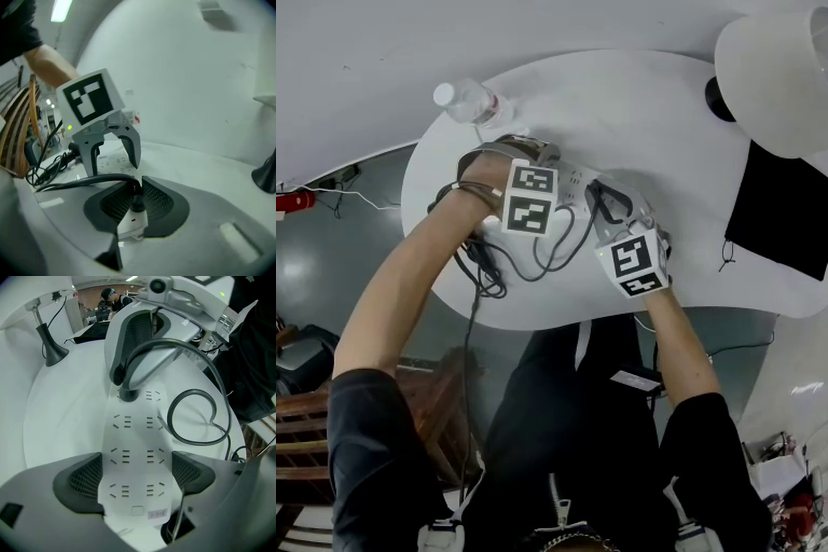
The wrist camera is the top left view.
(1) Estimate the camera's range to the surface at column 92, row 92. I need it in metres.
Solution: around 0.103 metres
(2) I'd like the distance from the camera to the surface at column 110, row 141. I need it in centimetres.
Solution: around 43.5 centimetres
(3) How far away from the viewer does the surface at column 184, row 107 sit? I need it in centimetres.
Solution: around 25.8 centimetres
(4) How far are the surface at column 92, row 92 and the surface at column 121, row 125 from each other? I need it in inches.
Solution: around 3.1 inches
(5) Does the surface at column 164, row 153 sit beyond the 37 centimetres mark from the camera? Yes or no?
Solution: no
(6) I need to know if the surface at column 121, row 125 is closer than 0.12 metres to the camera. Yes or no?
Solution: no
